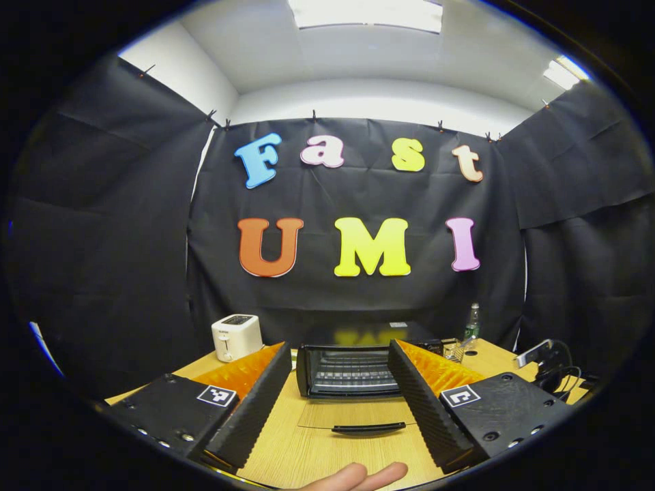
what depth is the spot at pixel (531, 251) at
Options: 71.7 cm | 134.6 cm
71.7 cm
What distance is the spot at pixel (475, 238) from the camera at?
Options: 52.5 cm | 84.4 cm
84.4 cm
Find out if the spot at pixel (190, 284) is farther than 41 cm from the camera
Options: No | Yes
Yes
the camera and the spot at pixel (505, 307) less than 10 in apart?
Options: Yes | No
No
